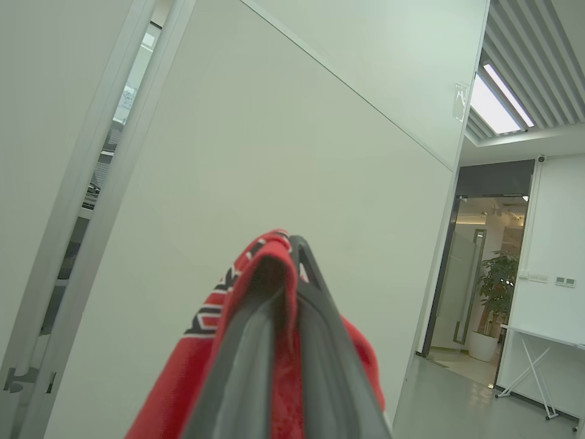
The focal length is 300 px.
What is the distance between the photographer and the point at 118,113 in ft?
1.604

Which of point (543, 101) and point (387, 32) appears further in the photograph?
point (543, 101)

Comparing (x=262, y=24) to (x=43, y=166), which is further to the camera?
(x=262, y=24)

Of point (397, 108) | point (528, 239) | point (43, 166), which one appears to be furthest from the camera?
point (528, 239)

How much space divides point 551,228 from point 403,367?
3.069m

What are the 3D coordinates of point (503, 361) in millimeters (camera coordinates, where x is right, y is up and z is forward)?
(2192, -1477, 3144)

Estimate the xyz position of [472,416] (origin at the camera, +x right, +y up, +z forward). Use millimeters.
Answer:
(1416, -1546, 2353)

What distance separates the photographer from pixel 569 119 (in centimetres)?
282.3

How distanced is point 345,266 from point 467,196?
373.2 centimetres

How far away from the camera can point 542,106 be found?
9.112 ft

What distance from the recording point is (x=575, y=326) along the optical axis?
2.705m

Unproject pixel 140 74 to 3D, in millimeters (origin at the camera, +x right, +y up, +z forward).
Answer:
(-264, 252, 501)

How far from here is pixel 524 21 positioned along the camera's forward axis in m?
2.023

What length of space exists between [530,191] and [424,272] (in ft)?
10.254

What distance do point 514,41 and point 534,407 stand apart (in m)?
3.243

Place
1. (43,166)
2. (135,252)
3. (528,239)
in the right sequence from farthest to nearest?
1. (528,239)
2. (135,252)
3. (43,166)

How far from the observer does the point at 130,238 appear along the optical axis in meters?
0.516

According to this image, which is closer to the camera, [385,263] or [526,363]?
[385,263]

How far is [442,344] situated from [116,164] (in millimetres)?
4442

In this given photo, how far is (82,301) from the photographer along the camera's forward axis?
1.578 feet

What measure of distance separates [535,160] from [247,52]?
389.2cm

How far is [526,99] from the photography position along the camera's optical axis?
272.1cm

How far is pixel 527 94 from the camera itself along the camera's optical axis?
266.9 centimetres
